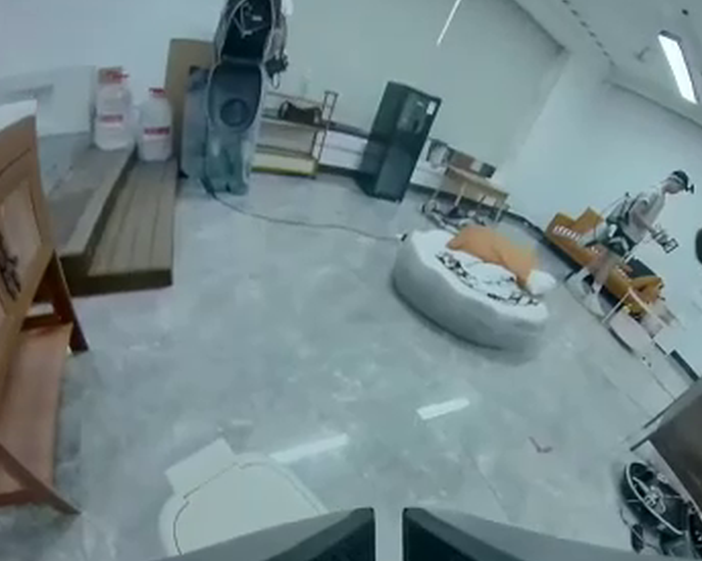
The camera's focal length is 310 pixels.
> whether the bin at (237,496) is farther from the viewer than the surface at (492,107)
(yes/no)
No
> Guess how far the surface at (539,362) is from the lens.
5.1 ft
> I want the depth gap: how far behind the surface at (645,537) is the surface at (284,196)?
5.8 ft
